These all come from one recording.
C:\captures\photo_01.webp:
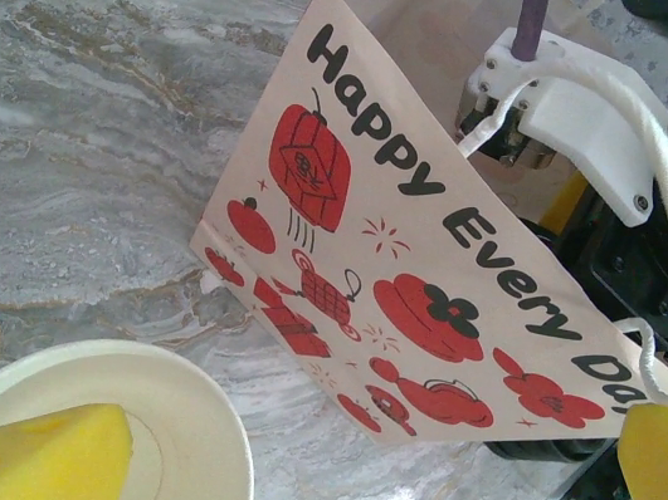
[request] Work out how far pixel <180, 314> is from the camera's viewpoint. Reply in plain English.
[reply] 35.7 cm, roughly.
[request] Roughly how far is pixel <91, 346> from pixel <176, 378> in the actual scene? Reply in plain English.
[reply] About 2.9 cm.
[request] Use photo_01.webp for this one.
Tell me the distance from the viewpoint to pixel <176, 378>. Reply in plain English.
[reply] Looks like 16.4 cm.
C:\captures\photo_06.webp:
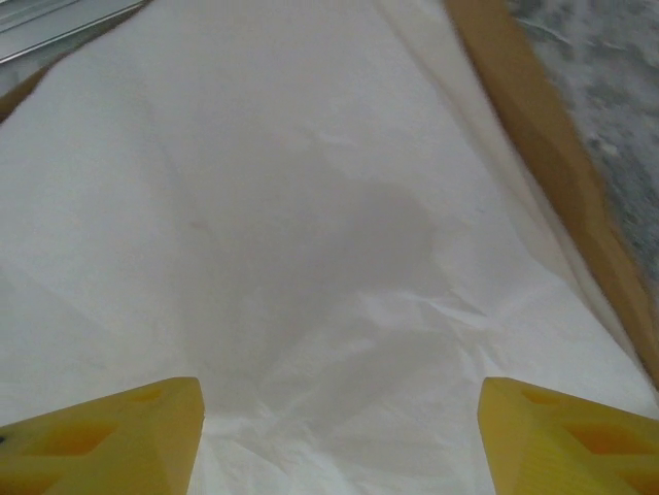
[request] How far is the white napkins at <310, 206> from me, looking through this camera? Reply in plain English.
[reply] Close to 11.8 cm.
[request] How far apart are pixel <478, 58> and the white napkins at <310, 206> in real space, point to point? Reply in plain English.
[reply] Around 6.2 cm, point to point.
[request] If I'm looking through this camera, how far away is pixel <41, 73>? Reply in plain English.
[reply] That's 11.3 cm.
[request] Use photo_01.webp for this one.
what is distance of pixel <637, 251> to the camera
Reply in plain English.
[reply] It's roughly 15.9 cm from the lens.
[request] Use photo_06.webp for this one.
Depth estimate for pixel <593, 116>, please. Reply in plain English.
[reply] Close to 15.6 cm.
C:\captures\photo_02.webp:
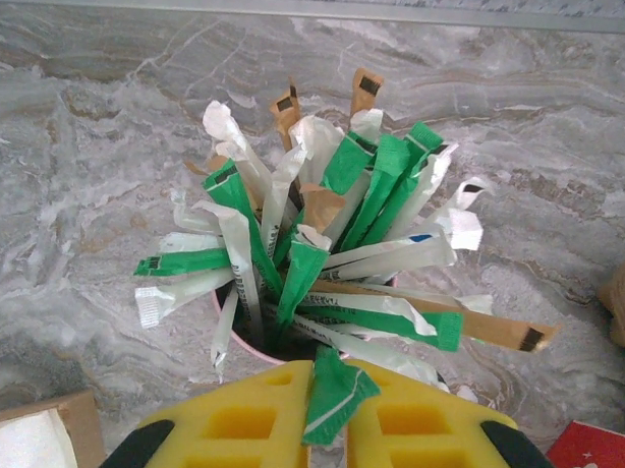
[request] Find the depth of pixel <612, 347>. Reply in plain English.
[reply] Around 40.6 cm.
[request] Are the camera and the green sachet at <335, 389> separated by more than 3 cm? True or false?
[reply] True
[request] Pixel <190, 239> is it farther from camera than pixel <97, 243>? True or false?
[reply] False
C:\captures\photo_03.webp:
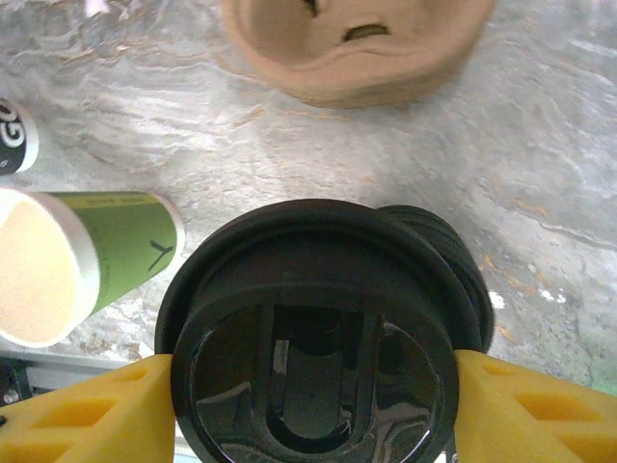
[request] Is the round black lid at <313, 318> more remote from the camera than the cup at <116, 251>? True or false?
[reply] False
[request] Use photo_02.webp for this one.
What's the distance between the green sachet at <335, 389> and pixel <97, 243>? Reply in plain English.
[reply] The distance is about 33.9 cm.
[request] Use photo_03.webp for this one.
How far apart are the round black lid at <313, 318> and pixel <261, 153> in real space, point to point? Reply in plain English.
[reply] It comes to 19.7 cm.
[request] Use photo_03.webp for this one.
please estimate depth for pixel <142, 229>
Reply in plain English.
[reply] Around 24.2 cm.
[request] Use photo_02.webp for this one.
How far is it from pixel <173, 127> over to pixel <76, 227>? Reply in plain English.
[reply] Looks like 12.5 cm.
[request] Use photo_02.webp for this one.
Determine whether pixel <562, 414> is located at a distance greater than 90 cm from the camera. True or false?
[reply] False
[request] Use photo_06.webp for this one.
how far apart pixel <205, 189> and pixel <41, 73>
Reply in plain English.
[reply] Roughly 5.6 cm in a straight line.
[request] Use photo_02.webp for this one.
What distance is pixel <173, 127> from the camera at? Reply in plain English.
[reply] That's 38.5 cm.
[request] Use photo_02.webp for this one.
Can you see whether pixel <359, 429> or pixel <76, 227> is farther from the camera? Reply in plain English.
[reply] The farther one is pixel <76, 227>.
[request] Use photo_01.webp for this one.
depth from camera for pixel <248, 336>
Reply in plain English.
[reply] Looks like 37.2 cm.
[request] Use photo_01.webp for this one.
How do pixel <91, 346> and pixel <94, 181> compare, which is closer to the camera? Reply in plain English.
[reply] Pixel <91, 346>.
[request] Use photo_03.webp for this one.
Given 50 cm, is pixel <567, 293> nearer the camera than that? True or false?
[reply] True
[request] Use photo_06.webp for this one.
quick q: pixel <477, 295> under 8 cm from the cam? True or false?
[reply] False
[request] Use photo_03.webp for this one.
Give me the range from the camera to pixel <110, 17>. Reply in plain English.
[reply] 27.6 cm.
